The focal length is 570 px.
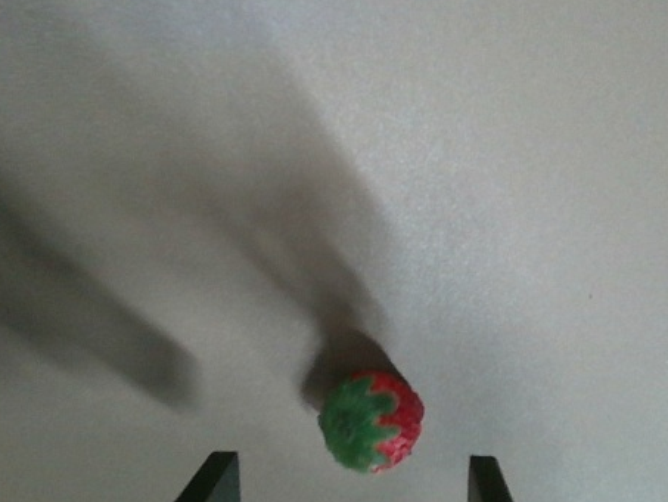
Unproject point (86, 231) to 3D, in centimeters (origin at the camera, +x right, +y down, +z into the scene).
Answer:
(-6.3, -0.5, 15.4)

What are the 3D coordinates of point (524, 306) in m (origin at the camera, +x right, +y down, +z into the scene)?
(0.065, 0.019, 0.189)

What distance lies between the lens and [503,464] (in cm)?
21.6

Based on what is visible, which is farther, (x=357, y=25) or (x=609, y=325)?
(x=609, y=325)

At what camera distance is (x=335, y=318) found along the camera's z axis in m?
0.178

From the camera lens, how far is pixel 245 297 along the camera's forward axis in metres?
0.170

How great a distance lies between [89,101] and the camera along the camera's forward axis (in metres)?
0.143

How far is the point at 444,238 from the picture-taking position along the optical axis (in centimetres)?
17.4

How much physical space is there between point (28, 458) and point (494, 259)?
15.5 centimetres

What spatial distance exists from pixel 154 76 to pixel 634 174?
0.476 ft

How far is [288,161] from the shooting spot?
156 millimetres

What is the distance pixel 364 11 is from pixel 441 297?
87 millimetres

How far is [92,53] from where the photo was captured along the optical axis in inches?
5.48

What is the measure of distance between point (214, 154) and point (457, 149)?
0.221 feet

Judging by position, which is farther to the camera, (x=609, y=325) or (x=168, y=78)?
(x=609, y=325)

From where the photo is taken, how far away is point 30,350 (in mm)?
164

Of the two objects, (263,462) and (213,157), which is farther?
(263,462)

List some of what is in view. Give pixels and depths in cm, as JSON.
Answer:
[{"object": "small red strawberry", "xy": [372, 421], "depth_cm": 16.7}]
